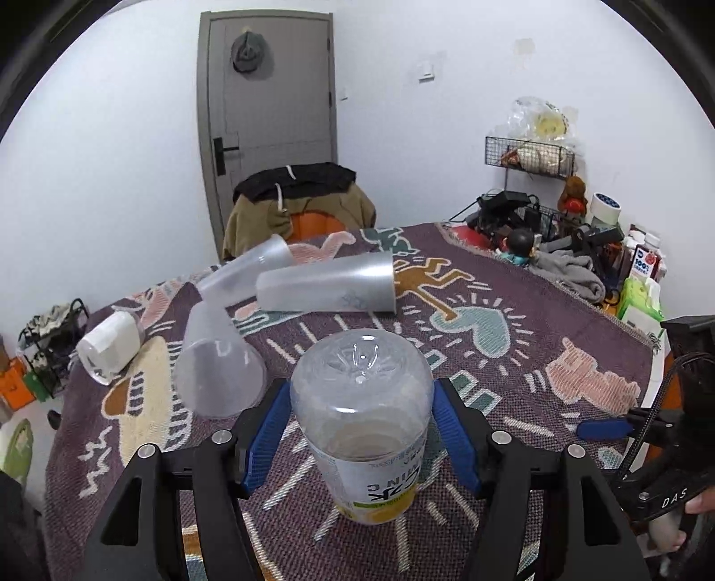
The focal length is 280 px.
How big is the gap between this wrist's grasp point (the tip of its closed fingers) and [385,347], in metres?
0.025

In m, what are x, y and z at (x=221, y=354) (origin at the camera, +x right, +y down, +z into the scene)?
(-0.118, 0.037, 0.212)

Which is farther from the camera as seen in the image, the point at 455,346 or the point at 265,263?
the point at 265,263

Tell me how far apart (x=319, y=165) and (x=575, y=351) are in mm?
1097

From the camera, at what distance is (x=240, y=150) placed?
1309mm

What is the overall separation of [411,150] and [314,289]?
3.627 feet

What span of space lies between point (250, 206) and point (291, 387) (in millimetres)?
986

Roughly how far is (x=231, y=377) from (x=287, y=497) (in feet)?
0.377

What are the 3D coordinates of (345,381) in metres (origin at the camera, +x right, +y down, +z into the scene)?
(-0.006, 0.027, 0.105)

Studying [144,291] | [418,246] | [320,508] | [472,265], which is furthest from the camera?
[418,246]

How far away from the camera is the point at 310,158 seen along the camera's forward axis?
5.188 ft

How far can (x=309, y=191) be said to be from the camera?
1.015 metres

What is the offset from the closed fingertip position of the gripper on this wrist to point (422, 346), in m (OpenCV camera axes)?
(0.074, 0.007, 0.184)

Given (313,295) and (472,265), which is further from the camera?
(472,265)

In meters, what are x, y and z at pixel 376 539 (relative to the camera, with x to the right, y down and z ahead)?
(0.011, 0.158, 0.141)

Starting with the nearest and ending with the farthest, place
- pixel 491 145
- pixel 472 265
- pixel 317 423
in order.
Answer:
pixel 317 423
pixel 472 265
pixel 491 145

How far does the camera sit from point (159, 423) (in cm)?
21.2

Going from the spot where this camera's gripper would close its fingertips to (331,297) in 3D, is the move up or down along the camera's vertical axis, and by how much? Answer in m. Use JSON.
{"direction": "up", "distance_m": 0.052}

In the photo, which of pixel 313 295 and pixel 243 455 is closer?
pixel 243 455

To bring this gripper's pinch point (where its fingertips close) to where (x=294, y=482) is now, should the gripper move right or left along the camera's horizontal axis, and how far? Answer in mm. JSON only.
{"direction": "left", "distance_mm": 51}

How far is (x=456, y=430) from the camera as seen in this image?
84mm

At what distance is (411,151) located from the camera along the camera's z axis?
1127mm

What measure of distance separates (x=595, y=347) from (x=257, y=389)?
0.431m

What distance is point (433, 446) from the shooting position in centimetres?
20.6

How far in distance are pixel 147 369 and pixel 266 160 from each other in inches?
61.20

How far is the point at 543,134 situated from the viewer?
1.723 ft

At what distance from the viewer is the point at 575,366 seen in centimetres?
25.5
